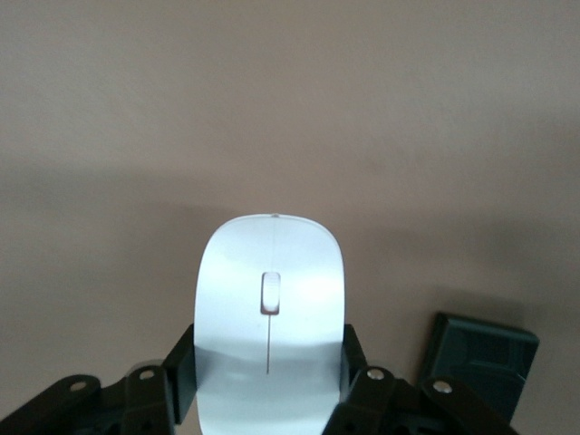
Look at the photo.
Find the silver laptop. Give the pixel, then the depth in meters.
I can't see the silver laptop here.
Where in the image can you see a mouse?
(269, 326)
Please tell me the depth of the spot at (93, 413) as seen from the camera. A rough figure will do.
0.10 meters
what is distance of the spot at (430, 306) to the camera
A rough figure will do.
0.25 meters
